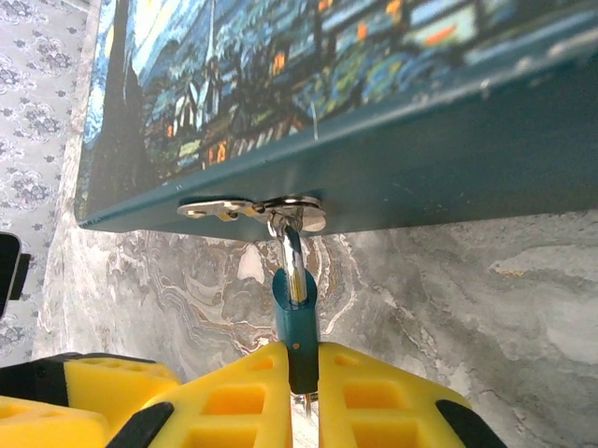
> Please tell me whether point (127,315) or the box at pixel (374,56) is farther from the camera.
point (127,315)
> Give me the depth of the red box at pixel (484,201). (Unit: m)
no red box visible
